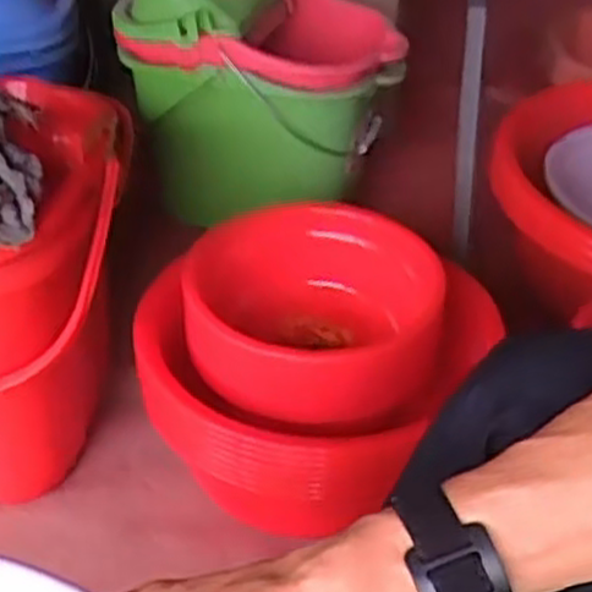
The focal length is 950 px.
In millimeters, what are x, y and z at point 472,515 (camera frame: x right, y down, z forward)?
(73, 90, 383)

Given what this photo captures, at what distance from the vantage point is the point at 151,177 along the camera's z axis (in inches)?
51.63

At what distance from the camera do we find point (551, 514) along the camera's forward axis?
377 mm

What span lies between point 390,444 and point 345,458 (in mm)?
40

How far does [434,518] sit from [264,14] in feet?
3.36

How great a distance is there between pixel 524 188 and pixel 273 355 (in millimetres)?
537

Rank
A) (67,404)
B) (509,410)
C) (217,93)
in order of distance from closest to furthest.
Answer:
(509,410) → (67,404) → (217,93)

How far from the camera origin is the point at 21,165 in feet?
2.45

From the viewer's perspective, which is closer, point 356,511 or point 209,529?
point 356,511

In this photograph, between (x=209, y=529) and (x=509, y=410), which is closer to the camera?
(x=509, y=410)

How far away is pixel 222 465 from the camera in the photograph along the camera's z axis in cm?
84.1

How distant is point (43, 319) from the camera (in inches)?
31.97

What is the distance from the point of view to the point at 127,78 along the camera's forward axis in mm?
1286

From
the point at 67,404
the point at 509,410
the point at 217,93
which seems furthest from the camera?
the point at 217,93

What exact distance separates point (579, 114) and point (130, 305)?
26.94 inches

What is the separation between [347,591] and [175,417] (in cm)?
49.1

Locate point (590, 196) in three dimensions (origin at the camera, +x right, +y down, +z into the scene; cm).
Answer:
(40.3, -13.4, 132.9)

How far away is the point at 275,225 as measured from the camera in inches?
38.82

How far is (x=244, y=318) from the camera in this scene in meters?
1.03

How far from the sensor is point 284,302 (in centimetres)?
102.0

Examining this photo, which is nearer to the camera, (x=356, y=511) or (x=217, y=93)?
(x=356, y=511)

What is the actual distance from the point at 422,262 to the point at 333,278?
0.422 feet

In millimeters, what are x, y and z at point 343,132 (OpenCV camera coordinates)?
(66, -227, 1366)
